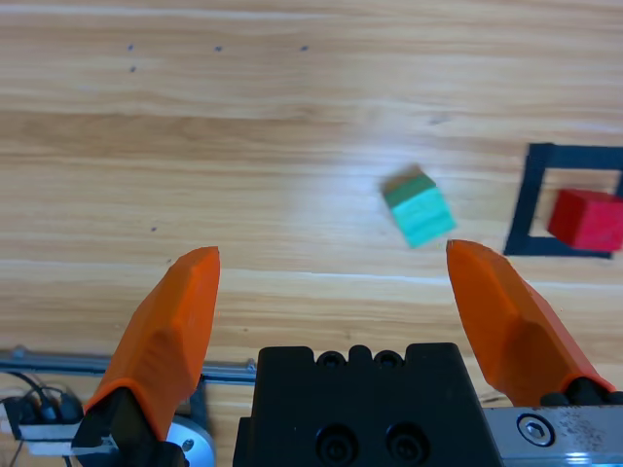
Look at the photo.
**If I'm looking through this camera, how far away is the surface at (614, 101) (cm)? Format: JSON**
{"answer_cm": 30.1}

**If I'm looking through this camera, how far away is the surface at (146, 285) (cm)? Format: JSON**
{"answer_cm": 37.7}

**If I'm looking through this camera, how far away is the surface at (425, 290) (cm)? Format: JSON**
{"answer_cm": 37.0}

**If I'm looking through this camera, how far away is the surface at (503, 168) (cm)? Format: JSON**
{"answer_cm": 32.4}

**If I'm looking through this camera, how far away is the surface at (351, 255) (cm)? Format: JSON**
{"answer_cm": 35.8}

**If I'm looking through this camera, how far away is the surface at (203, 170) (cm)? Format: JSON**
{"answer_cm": 33.3}

